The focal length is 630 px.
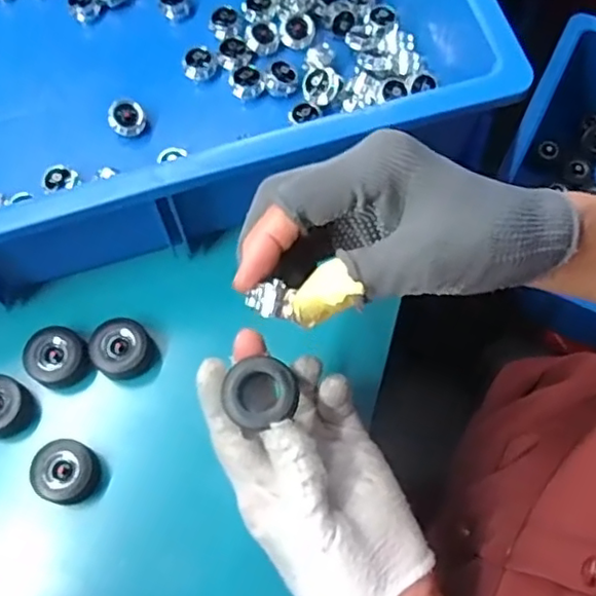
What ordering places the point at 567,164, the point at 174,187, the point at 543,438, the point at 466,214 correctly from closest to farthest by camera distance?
the point at 466,214 → the point at 174,187 → the point at 543,438 → the point at 567,164

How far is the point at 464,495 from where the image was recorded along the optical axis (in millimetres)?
426

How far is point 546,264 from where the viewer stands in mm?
312

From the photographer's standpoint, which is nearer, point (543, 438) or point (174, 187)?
point (174, 187)

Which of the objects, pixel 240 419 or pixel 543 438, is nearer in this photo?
pixel 240 419

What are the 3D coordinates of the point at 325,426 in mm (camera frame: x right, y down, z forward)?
(16, 74, 346)

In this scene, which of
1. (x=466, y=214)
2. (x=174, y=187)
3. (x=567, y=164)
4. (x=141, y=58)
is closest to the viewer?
(x=466, y=214)

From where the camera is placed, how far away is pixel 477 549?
375mm

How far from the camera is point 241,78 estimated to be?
47.2 cm

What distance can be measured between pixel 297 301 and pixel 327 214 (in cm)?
4.2

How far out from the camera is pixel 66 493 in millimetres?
355

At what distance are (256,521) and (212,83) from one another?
0.32 meters

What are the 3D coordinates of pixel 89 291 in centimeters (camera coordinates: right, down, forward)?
(-14.2, -0.2, 42.9)

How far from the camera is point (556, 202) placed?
0.31 meters

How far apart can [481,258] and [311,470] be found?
0.13 meters

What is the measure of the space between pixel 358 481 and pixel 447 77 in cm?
28.7

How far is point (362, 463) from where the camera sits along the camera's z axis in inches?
13.22

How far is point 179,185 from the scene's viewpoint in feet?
1.16

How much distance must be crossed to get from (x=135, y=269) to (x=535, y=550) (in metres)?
0.30

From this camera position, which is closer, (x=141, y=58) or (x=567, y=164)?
(x=141, y=58)

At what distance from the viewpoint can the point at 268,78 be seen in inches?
18.35

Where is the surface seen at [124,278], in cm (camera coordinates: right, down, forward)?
(-11.8, -1.0, 43.3)

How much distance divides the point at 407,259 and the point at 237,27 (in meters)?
0.29
